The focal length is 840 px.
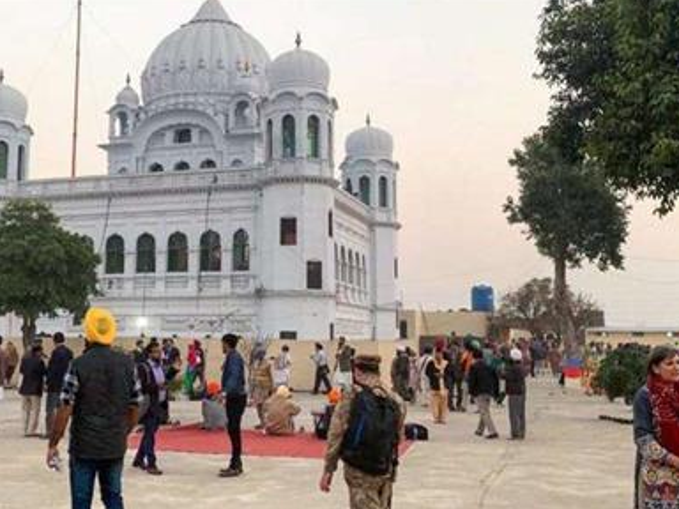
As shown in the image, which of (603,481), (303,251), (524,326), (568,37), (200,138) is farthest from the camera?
(524,326)

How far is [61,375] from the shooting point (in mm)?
12769

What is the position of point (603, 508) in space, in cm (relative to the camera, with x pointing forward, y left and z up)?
(887, -270, -261)

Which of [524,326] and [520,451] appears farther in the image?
[524,326]

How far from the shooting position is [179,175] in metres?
41.9

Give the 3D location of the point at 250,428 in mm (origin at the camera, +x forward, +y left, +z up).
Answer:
(16157, 1727, -3366)

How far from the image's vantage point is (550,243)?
37.5 meters

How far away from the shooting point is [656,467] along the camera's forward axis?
5.45 meters

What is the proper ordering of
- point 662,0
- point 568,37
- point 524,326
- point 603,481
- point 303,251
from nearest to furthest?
1. point 603,481
2. point 662,0
3. point 568,37
4. point 303,251
5. point 524,326

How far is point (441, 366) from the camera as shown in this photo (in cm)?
1926

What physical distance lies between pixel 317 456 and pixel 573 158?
1016cm

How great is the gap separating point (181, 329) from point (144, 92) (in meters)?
18.5

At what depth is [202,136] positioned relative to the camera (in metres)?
49.0

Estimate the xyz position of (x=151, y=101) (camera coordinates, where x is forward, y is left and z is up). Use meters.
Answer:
(51.01, 11.58, 9.41)

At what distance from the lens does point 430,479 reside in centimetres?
1034

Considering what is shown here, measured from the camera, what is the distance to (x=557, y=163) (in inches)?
1418

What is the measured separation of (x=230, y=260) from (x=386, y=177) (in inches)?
623

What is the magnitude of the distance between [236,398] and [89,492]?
14.6ft

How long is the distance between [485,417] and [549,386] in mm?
19762

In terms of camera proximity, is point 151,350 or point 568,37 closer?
point 151,350

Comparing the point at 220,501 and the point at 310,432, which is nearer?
the point at 220,501

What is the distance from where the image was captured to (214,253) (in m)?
41.2

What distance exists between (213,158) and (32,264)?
18.8m
